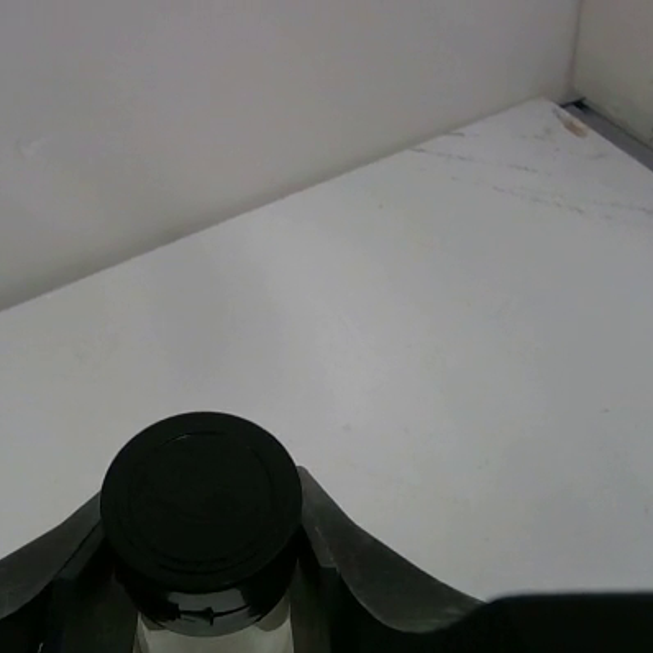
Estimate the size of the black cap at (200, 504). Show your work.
Real span ≈ 3.8 cm
Endpoints: (200, 414), (200, 634)
Span in pixels = 634 - 414 = 220 px
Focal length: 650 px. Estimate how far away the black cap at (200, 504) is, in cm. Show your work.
Distance = focal length × real span / span in pixels = 650 × 3.8 / 220 = 11.2 cm
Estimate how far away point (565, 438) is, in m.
0.368
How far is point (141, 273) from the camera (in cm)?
54.6
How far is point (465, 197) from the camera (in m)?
0.509
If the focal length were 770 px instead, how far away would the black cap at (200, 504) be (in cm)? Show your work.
Distance = focal length × real span / span in pixels = 770 × 3.8 / 220 = 13.3 cm
